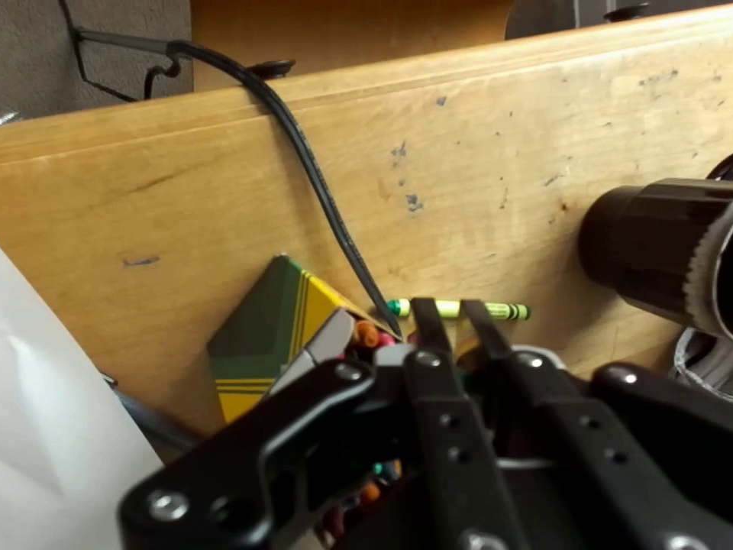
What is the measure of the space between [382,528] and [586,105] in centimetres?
27.9

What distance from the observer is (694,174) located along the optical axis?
343mm

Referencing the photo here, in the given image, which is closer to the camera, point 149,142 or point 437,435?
point 437,435

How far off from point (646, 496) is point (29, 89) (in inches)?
38.62

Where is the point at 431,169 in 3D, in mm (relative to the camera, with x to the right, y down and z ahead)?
(31, -52, 277)

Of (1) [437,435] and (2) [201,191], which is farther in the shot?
(2) [201,191]

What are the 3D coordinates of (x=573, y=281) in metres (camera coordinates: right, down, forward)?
(0.118, 0.004, 0.327)

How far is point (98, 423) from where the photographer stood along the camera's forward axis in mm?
221

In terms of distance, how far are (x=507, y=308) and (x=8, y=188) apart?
9.38 inches

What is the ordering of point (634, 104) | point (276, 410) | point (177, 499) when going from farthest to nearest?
point (634, 104), point (276, 410), point (177, 499)

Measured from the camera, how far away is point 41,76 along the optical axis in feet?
2.727

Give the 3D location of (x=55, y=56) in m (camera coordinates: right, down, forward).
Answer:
(-0.472, -0.332, 0.832)

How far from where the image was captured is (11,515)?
0.229 m

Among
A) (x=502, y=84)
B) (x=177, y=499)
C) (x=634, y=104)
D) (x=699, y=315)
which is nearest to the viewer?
(x=177, y=499)

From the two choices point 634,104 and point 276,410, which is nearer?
point 276,410

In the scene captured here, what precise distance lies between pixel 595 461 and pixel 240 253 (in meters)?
0.191

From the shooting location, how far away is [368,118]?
0.850 feet

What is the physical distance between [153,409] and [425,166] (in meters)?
0.171

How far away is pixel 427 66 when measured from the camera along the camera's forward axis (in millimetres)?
270

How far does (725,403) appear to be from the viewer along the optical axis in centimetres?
11.4

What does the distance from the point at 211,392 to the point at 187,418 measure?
0.016 m

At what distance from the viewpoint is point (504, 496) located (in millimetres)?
78

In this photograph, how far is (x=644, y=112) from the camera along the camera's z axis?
31.8 cm
